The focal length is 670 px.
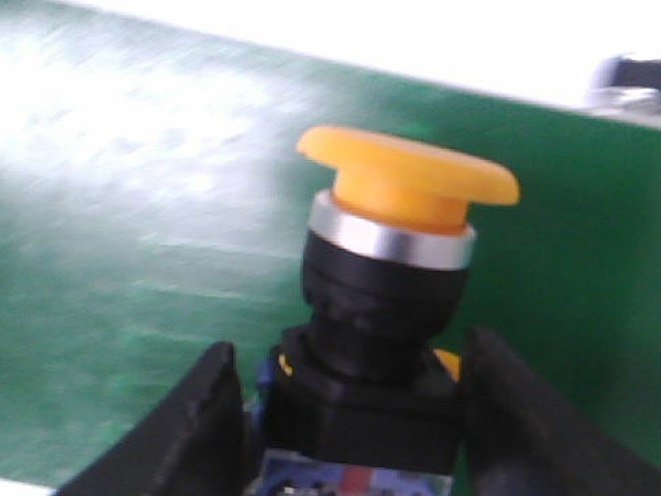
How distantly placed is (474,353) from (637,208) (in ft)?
0.448

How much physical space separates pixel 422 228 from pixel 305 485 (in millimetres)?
43

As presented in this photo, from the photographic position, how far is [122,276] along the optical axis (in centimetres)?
21.9

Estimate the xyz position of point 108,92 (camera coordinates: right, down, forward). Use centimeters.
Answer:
(-7.0, -4.9, 21.1)

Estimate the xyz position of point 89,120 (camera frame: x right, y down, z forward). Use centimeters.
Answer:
(-7.6, -4.0, 21.2)

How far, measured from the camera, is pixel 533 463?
85 mm

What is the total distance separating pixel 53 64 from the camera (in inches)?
8.27

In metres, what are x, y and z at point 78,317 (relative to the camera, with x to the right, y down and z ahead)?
(-0.080, 0.022, 0.220)

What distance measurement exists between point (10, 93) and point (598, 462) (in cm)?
20.0

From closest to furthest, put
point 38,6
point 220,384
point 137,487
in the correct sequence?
point 137,487 < point 220,384 < point 38,6

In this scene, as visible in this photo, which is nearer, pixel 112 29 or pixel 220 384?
pixel 220 384

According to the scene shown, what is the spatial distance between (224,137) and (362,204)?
120mm

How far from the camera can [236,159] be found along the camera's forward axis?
215 millimetres

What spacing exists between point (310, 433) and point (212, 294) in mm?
123

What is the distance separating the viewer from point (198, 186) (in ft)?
0.707

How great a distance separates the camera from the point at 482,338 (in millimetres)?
111

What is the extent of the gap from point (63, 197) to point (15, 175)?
0.016m

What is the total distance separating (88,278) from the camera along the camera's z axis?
218 mm

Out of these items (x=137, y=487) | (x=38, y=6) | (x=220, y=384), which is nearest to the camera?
(x=137, y=487)

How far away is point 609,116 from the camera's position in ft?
0.709

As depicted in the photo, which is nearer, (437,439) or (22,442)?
(437,439)

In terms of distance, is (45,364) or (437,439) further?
(45,364)

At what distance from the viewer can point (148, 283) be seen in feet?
0.718
